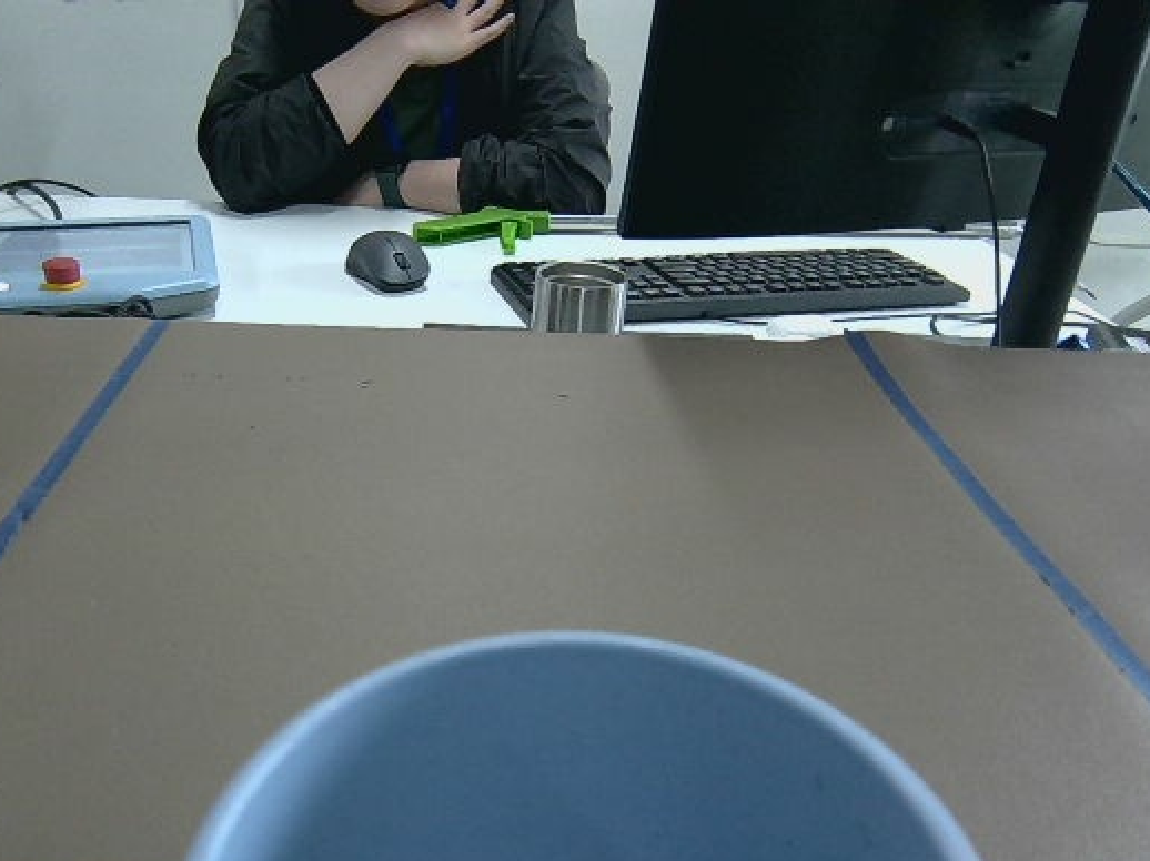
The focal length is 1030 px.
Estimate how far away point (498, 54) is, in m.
1.19
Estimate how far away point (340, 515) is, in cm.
41.2
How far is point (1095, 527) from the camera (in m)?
0.43
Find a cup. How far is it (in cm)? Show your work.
Position in the image: (580, 298)
Edges: (533, 297), (624, 297)
Size in the image = 624 - 533 = 91 px
Actual size ≈ 5.6 cm
Distance from the camera = focal length · actual size / size in the image = 1030 · 5.6 / 91 = 63.4 cm
